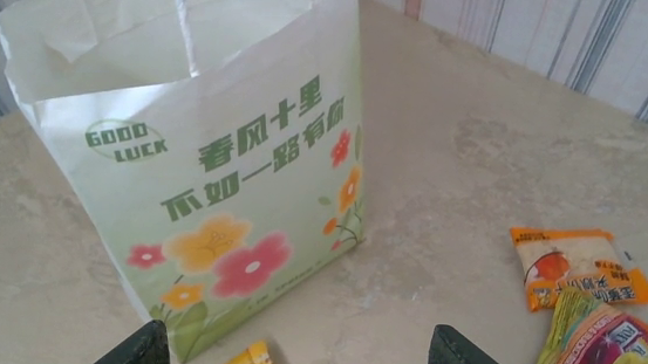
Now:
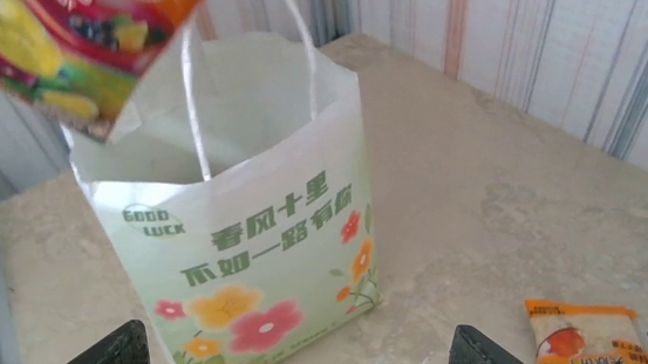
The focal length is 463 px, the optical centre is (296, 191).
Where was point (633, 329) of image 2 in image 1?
[612, 249]
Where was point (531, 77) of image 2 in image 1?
[496, 13]
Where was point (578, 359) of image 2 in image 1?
[564, 282]
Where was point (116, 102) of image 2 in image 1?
moved
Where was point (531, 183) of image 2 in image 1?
[501, 118]
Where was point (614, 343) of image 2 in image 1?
[597, 263]
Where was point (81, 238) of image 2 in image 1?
[18, 194]
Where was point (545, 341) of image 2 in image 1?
[533, 266]
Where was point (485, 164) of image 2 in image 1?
[455, 101]
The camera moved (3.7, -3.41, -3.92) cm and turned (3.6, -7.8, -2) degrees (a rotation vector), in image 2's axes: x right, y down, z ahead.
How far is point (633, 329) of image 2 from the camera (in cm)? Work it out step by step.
Match in image 1: (612, 249)
Lens distortion: small
Corrected for the turn = (612, 249) rotated by (-3.6, 7.8, 2) degrees = (716, 301)
Parallax in x = 716 − 633 = 83 px
Pixels from centre = 716 − 296 = 420 px
Depth = (focal length × move right − pixels from centre × move ahead) / parallax = (463 × 3.7 − 420 × (-3.92)) / 83 = (1713.1 − (-1646.4)) / 83 = 3359.5 / 83 = 40.5 cm
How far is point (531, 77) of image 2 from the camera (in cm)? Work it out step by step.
Match in image 1: (496, 13)
Lens distortion: small
Corrected for the turn = (496, 13) rotated by (-3.6, 7.8, 2) degrees = (576, 43)
Parallax in x = 576 − 531 = 45 px
Pixels from centre = 576 − 296 = 280 px
Depth = (focal length × move right − pixels from centre × move ahead) / parallax = (463 × 3.7 − 280 × (-3.92)) / 45 = (1713.1 − (-1097.6)) / 45 = 2810.7 / 45 = 62.5 cm
